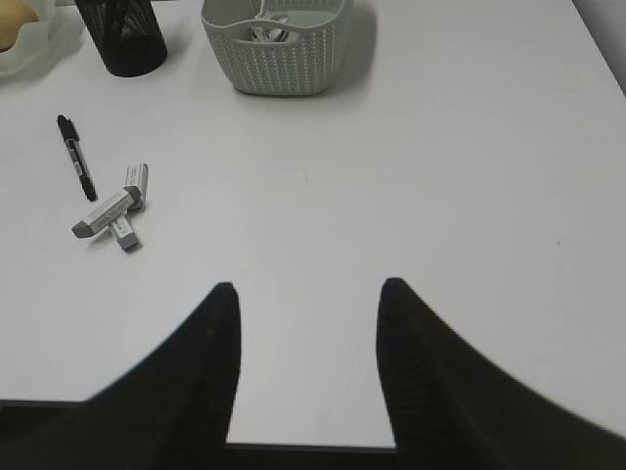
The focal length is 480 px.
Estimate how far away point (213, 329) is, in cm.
9.3
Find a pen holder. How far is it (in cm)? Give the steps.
Pixel: (122, 26)
Endpoints: (95, 42), (156, 20)
Size in the image = √((156 − 95)² + (42 − 20)²) = 65 px
Physical size ≈ 7.4 cm
Depth = focal length × physical size ÷ size in the image = 480 × 7.4 ÷ 65 = 54.6 cm
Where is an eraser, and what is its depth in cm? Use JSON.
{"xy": [127, 239], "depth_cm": 41.3}
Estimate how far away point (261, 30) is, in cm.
58.5
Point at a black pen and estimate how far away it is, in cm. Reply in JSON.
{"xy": [70, 136], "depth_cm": 51.0}
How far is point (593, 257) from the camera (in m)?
0.38
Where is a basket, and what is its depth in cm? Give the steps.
Pixel: (298, 66)
Endpoints: (212, 47), (345, 47)
Size in the image = 345 − 212 = 133 px
Physical size ≈ 13.9 cm
Depth = focal length × physical size ÷ size in the image = 480 × 13.9 ÷ 133 = 50.2 cm
